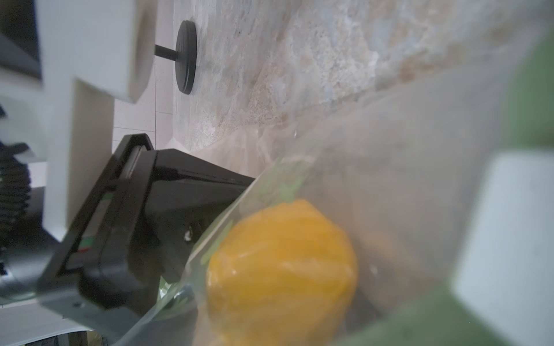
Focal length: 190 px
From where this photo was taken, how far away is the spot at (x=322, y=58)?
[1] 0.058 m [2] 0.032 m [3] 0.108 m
3

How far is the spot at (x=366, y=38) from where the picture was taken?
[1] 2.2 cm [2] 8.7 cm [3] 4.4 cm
2

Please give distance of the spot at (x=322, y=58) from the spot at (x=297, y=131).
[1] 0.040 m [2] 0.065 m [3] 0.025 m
1

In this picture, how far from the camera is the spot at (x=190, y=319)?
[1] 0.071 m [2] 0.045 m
1

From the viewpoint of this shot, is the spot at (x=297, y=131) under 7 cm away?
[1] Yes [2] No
2

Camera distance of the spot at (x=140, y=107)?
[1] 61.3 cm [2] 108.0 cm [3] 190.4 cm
1

